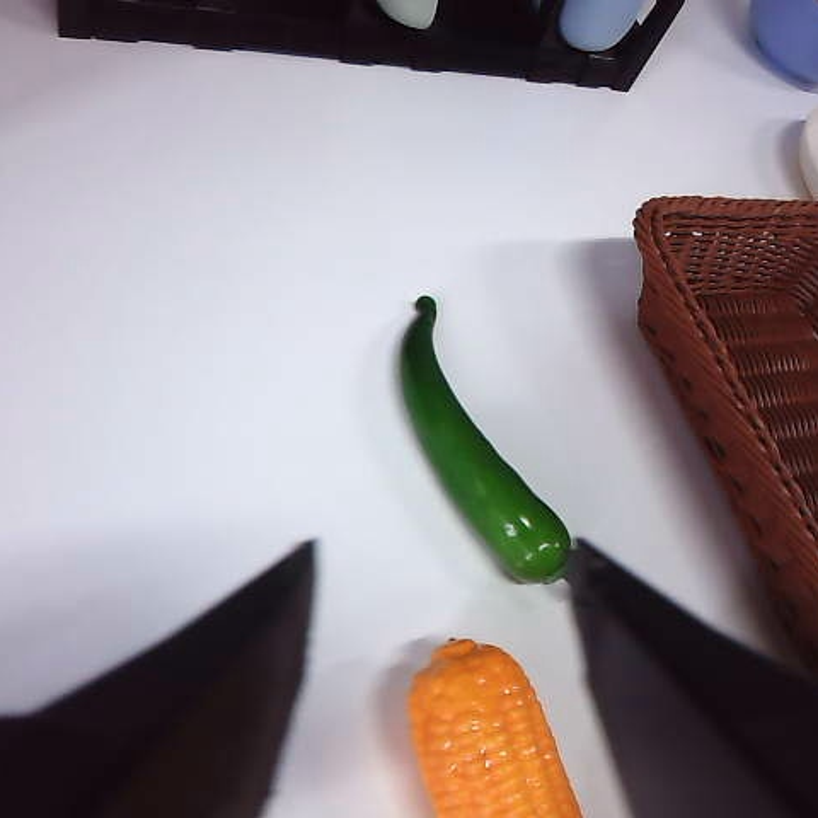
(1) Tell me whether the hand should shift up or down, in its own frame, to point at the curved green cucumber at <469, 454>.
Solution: down
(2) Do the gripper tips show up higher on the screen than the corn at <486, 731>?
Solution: yes
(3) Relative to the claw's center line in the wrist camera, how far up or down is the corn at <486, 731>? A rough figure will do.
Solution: 5 inches down
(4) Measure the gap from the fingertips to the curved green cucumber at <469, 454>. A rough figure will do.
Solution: 8 inches
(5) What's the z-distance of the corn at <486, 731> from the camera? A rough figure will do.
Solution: 10 inches
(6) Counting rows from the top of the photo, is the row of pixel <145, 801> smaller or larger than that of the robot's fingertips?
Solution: larger
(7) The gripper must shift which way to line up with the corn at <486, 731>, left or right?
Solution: right
